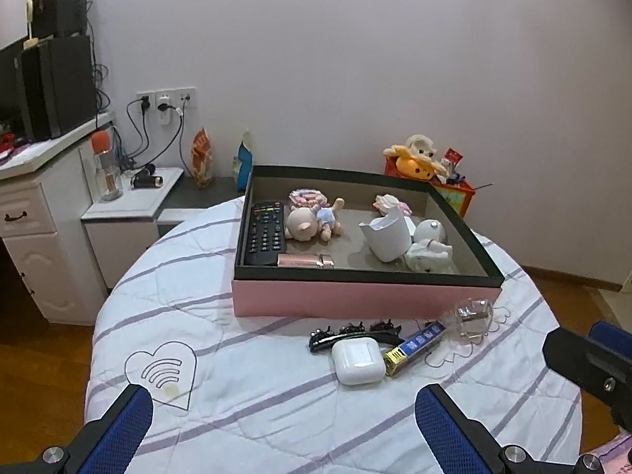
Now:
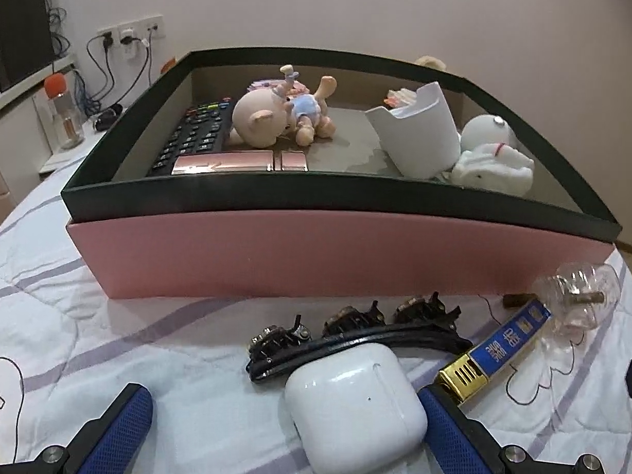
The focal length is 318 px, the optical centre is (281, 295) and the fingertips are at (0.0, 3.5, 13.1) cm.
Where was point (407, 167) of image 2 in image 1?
[380, 255]
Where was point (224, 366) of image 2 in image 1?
[298, 343]
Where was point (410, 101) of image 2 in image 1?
[388, 208]
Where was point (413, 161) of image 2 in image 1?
[383, 252]
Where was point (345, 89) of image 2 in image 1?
[349, 198]
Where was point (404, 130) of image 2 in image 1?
[379, 236]
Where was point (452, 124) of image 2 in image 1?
[408, 227]
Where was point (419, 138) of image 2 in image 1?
[387, 240]
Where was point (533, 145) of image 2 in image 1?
[461, 231]
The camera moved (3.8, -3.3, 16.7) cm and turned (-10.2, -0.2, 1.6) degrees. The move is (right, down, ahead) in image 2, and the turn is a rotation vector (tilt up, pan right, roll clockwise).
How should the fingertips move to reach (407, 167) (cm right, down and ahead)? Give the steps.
Match in image 1: (380, 255)
Lens distortion: too large to triangulate
Estimated depth ≈ 17.3 cm
Right of the camera ≈ 7.8 cm
Down from the camera ≈ -7.9 cm
From the fingertips = (right, down, depth) − fingertips = (7.8, -7.9, 17.3) − (0.0, 3.5, 13.1) = (7.8, -11.4, 4.2) cm
Is that point where the fingertips would close? no
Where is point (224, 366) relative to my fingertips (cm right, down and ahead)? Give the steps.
Match in image 1: (298, 343)
Lens distortion: small
Without the rotation = (298, 343) rotated by (10.2, 0.2, -1.6) degrees = (299, 286)
Parallax in y = 286 − 366 = -80 px
Pixels from centre = 286 − 295 = -9 px
Depth = (focal length × move down − pixels from centre × move ahead) ÷ parallax = (318 × (-3.3) − (-9) × 16.7) ÷ (-80) = (-1049.4 − (-150.3)) ÷ (-80) = -899.1 ÷ (-80) = 11.2 cm
Right of the camera = (x − centre x) × depth ÷ focal length = (224 − 281) × 11.2 ÷ 318 = -2.0 cm
Down from the camera = (y − centre y) × depth ÷ focal length = (366 − 295) × 11.2 ÷ 318 = 2.5 cm
From the fingertips = (right, down, depth) − fingertips = (-2.0, 2.5, 11.2) − (0.0, 3.5, 13.1) = (-2.0, -1.0, -1.9) cm
Is that point where the fingertips would close? maybe
